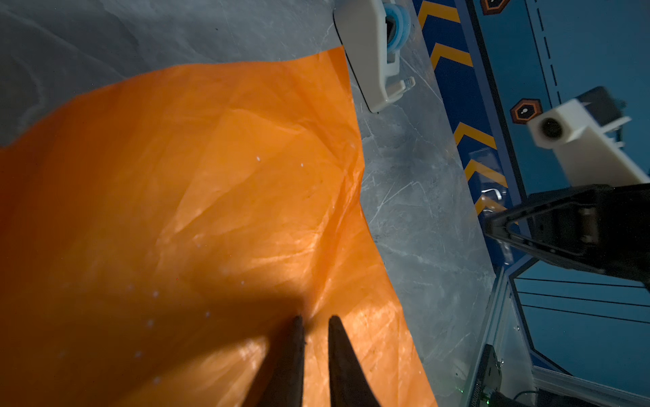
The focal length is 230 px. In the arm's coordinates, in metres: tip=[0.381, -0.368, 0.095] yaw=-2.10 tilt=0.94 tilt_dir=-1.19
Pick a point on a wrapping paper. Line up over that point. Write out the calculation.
Wrapping paper: at (211, 146)
Going straight down, the gripper lands at: (318, 328)
Gap right in the image ~ -0.049 m
Gap up in the image ~ 0.060 m
Image right, in the arm's axes = (cos(yaw), sin(yaw)) = (cos(-2.10), sin(-2.10)) = (-0.505, -0.863)
Image up, in the arm's axes = (-sin(yaw), cos(yaw)) = (0.863, -0.505)
Move = gap right * image right + gap up * image up = -0.049 * (-0.505, -0.863) + 0.060 * (0.863, -0.505) = (0.077, 0.012) m
New position = tip + move = (0.381, -0.368) + (0.077, 0.012) = (0.458, -0.356) m
Distance to move = sqrt(0.077**2 + 0.012**2) = 0.078 m
Lined up before moving (within 0.02 m)? 0.078 >= 0.02, so no
